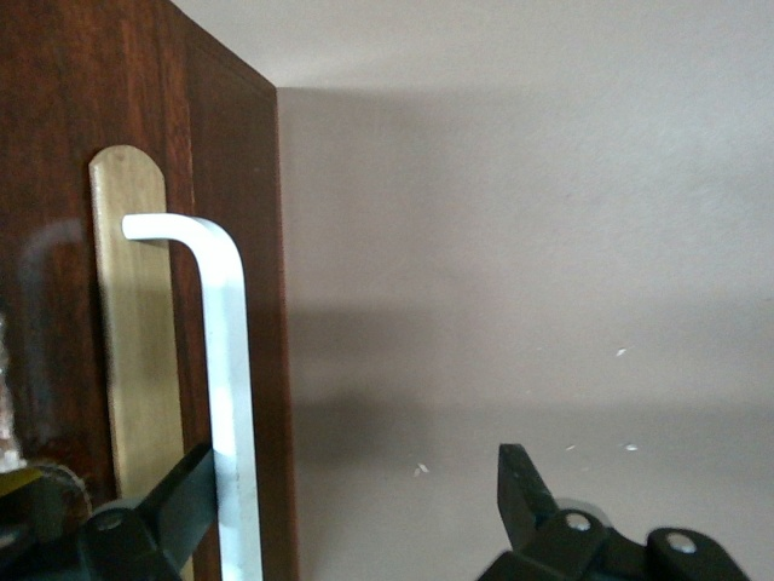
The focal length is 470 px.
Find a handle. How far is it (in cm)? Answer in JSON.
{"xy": [230, 363], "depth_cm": 13.4}
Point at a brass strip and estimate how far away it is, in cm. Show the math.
Position in the image: (133, 327)
Edges: (102, 323), (174, 317)
Span in the image = √((174 - 102)² + (323 - 317)²) = 72 px
Real span ≈ 2.4 cm
Depth = focal length × real span / span in the image = 470 × 2.4 / 72 = 15.7 cm
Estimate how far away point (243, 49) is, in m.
0.292
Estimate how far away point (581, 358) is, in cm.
26.5
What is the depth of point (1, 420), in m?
0.111
